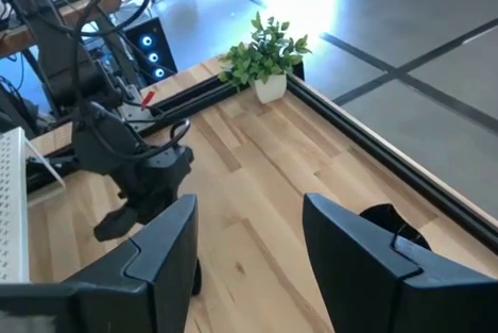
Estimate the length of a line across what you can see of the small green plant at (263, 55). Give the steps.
Real span ~ 15.0 cm
Endpoints: (240, 85), (288, 26)
Apparent span = sqrt((288 - 240)**2 + (85 - 26)**2) = 76 px
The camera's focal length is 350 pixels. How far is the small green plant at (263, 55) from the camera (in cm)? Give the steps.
Distance from the camera = focal length * real span / apparent span = 350 * 15.0 / 76 = 69.1 cm
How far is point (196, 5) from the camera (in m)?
3.47
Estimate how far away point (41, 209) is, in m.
0.65
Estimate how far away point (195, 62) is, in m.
2.65
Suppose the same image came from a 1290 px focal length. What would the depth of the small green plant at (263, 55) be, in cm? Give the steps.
Distance from the camera = focal length * real span / apparent span = 1290 * 15.0 / 76 = 254.6 cm
